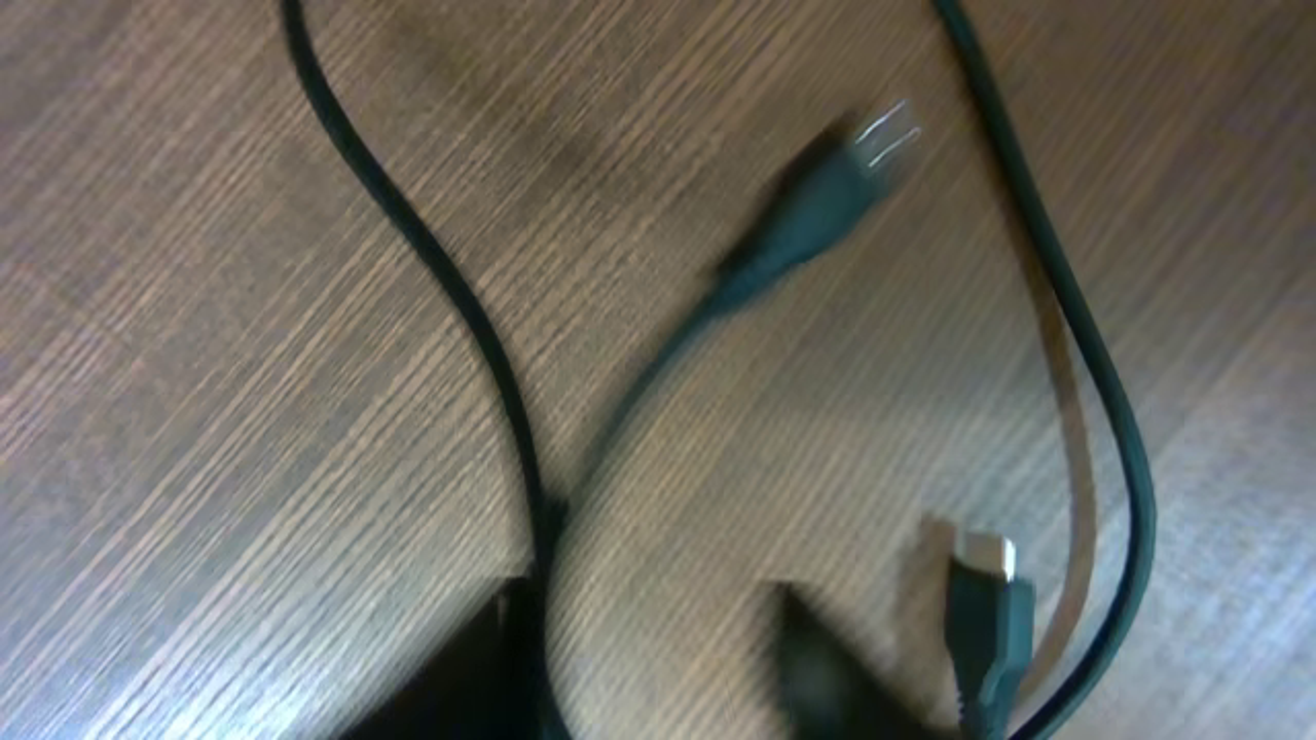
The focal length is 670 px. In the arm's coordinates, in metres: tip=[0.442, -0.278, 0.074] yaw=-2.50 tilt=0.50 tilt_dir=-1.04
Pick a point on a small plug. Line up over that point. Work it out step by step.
Small plug: pixel (990, 597)
Spot straight below the gripper: (633, 523)
Offset right in the image ≈ 0.094 m
Offset up in the image ≈ -0.019 m
Image right, in the arm's axes = (cos(yaw), sin(yaw)) = (cos(-2.50), sin(-2.50)) = (-0.801, -0.598)
Image up, in the arm's axes = (-sin(yaw), cos(yaw)) = (0.598, -0.801)
Move = offset right · image right + offset up · image up = 0.094 · (-0.801, -0.598) + (-0.019) · (0.598, -0.801) = (-0.087, -0.041) m
Target = tip + move = (0.442, -0.278) + (-0.087, -0.041) = (0.355, -0.319) m
Length of the move = √((-0.087)² + (-0.041)²) = 0.096 m
Already lined up (within 0.02 m)? 0.096 ≥ 0.02, so no
